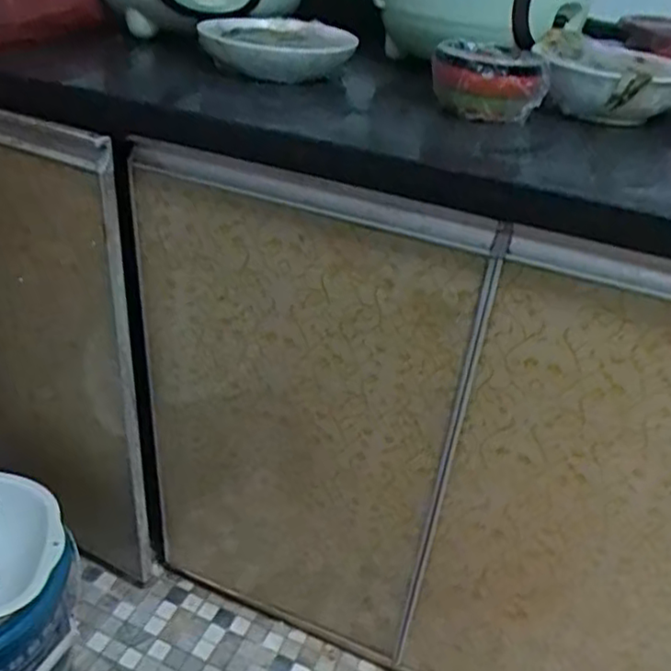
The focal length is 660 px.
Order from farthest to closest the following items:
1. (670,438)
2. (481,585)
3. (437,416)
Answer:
(481,585), (437,416), (670,438)

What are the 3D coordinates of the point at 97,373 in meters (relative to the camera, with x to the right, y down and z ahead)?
(-0.339, 0.054, 0.942)

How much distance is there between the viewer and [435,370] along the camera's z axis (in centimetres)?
69.0

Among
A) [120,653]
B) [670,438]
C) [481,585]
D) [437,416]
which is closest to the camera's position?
[670,438]

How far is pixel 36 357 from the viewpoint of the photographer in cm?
100.6

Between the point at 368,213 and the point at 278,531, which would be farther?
the point at 278,531

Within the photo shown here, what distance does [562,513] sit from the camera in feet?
2.34

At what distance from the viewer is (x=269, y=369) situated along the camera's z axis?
78.9cm

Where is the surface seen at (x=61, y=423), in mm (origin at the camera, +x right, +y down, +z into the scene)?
(-437, 140, 1052)

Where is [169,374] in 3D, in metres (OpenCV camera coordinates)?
(-0.215, 0.051, 0.857)

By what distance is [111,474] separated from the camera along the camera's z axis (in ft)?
3.37

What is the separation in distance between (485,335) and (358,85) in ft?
1.36

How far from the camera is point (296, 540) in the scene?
3.167 feet

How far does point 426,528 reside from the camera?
0.81m

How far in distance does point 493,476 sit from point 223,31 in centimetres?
61.8

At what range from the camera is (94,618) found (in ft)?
3.48

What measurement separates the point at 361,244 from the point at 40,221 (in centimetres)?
42.5

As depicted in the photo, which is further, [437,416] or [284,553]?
[284,553]

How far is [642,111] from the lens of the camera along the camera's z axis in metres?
0.68

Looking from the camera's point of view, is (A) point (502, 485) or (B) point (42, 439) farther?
(B) point (42, 439)

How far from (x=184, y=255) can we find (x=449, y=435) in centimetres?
36.2

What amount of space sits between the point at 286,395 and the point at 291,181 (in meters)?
0.27

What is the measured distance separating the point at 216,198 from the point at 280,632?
0.71 meters
